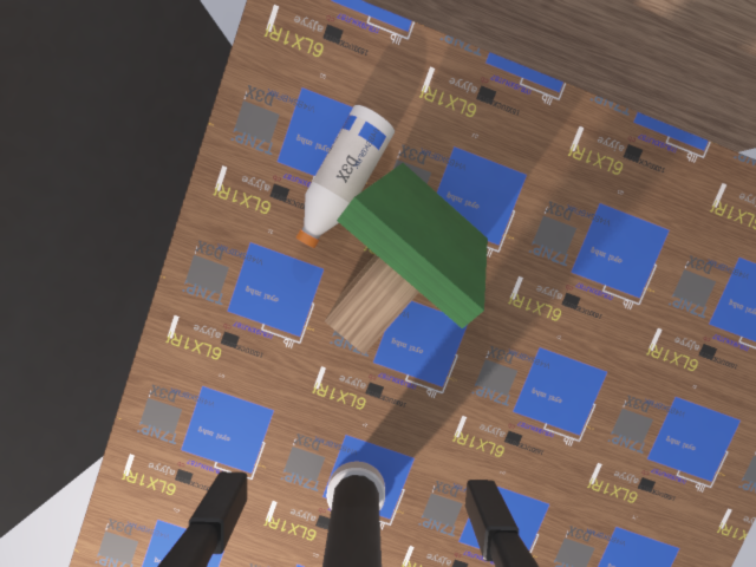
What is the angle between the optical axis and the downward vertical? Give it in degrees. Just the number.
6
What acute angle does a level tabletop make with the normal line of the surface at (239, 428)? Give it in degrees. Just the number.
90
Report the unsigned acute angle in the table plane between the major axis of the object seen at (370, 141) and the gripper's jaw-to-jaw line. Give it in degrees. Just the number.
63
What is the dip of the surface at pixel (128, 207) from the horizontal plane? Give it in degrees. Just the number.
90
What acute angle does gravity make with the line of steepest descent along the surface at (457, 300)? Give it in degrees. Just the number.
65
